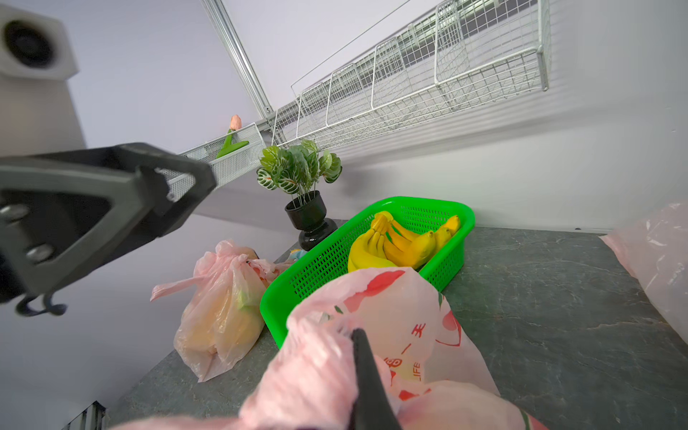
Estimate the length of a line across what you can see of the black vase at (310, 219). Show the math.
Physical size ≈ 7.8 cm
Opposite edges: (296, 227), (326, 212)
Size in the image = √((326 − 296)² + (227 − 212)²) = 34 px
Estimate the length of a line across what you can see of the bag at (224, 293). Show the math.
Physical size ≈ 19.0 cm
Opposite edges: (200, 258), (256, 340)
Size in the image = √((256 − 200)² + (340 − 258)²) = 99 px
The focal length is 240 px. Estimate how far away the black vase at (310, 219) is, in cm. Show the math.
Distance from the camera = focal length × physical size / size in the image = 240 × 7.8 / 34 = 55.1 cm
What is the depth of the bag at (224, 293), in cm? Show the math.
Distance from the camera = focal length × physical size / size in the image = 240 × 19.0 / 99 = 46.1 cm
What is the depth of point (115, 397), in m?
0.564
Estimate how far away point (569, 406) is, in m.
0.240
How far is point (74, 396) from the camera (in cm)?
52.4
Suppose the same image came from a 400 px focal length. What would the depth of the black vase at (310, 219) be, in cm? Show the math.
Distance from the camera = focal length × physical size / size in the image = 400 × 7.8 / 34 = 91.8 cm
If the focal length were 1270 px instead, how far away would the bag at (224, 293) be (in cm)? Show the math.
Distance from the camera = focal length × physical size / size in the image = 1270 × 19.0 / 99 = 243.7 cm
